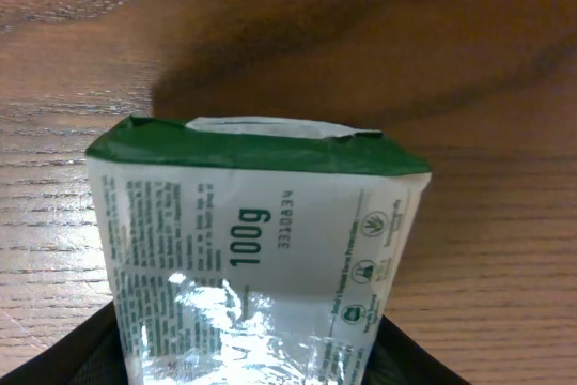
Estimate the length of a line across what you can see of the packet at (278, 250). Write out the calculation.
Physical span ≈ 5.1 cm
Opposite edges: (104, 250), (402, 250)
Span in the image = 402 − 104 = 298 px
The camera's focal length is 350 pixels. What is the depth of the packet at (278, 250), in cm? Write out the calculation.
Depth = focal length × physical span / span in the image = 350 × 5.1 / 298 = 6.0 cm
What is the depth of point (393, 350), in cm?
6.3
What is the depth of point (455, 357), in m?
0.106
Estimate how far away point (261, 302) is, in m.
0.063
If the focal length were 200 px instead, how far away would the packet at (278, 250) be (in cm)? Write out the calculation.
Depth = focal length × physical span / span in the image = 200 × 5.1 / 298 = 3.4 cm
